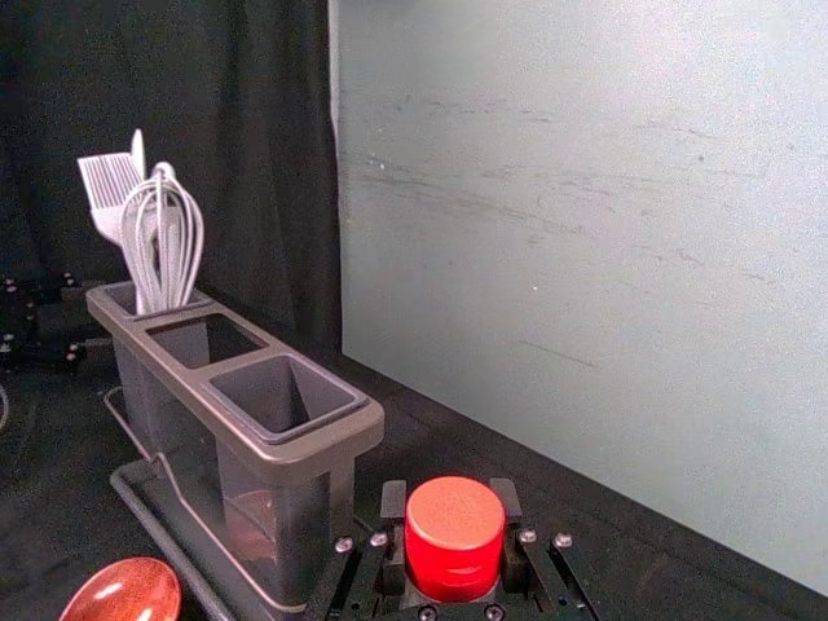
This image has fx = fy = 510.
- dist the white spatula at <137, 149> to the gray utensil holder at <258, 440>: 0.233 m
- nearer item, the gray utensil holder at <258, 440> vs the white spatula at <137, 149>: the gray utensil holder
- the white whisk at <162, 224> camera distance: 0.321 m
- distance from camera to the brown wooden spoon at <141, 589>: 0.289 m
